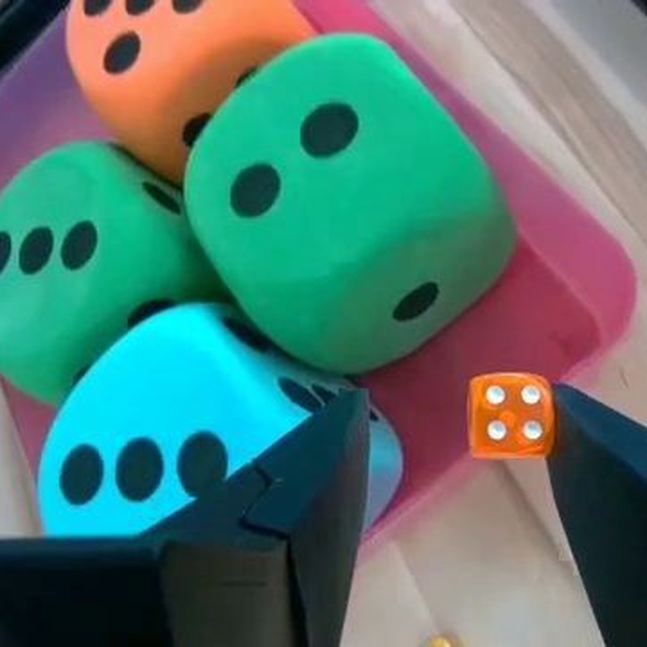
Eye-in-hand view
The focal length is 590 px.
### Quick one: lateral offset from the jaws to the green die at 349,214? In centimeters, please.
2.7 cm left

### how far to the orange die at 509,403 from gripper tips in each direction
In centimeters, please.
0.7 cm right, 0.5 cm up, 0.4 cm back

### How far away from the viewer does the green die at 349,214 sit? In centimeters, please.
15.6 cm

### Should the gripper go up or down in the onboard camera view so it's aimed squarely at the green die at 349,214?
up

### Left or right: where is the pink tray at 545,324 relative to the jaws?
right

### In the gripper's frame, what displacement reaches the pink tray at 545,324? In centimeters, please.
3.8 cm right, 2.0 cm down, 10.2 cm forward

